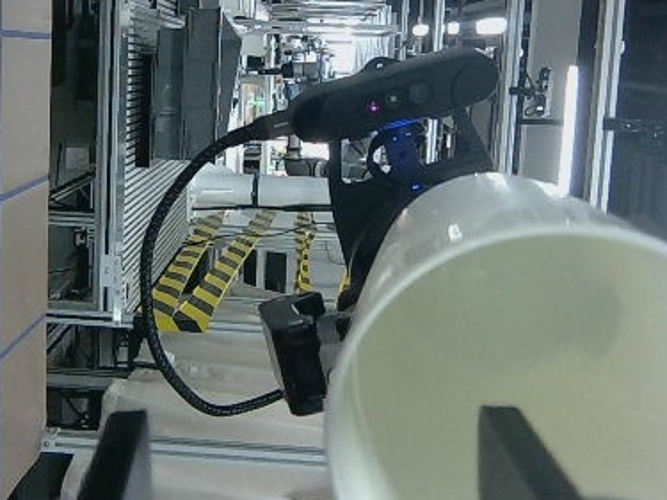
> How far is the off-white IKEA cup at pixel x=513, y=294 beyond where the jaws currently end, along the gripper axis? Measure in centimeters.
9.3 centimeters
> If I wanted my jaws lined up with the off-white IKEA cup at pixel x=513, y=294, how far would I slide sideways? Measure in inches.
2.6 inches to the right
